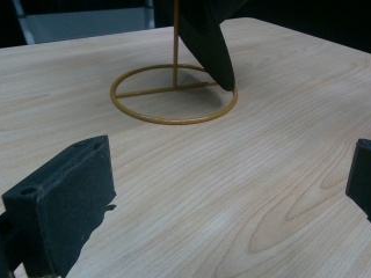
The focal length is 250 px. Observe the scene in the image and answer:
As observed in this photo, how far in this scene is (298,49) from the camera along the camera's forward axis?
0.489 m

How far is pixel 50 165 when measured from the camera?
0.075m

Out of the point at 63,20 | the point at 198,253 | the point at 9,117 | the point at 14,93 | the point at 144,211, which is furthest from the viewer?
the point at 63,20

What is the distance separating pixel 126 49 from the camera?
1.467ft

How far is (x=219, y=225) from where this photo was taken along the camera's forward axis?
0.171 metres

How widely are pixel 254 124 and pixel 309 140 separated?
0.191 feet

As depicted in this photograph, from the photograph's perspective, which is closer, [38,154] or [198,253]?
[198,253]

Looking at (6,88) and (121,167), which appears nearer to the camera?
(121,167)

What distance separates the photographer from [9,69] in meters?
0.364

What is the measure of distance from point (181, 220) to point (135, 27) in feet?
6.165

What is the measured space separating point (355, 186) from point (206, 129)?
185 millimetres

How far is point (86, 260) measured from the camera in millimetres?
153

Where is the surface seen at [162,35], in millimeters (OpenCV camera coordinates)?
(-45, -214, 524)

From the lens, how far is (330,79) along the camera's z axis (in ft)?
1.234

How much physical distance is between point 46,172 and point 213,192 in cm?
14.1

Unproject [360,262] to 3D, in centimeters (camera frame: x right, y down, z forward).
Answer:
(11.0, 7.8, 14.9)

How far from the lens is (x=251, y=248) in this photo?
15.7 cm

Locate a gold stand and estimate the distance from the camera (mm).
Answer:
(175, 87), 326 mm
